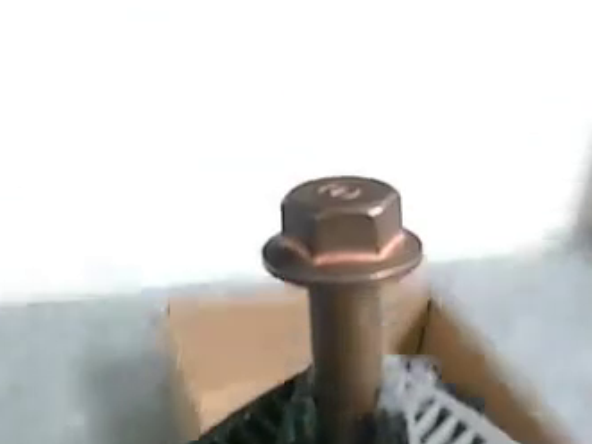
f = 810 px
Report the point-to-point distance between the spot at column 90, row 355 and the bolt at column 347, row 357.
Straight line: 14.3 inches.
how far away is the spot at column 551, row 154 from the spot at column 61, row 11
14.3 inches or so.
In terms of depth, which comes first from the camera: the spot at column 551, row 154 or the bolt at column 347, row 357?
Looks like the bolt at column 347, row 357.
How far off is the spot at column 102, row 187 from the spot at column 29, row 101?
Approximately 2.5 inches.
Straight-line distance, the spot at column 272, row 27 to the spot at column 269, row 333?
It's about 7.0 inches.
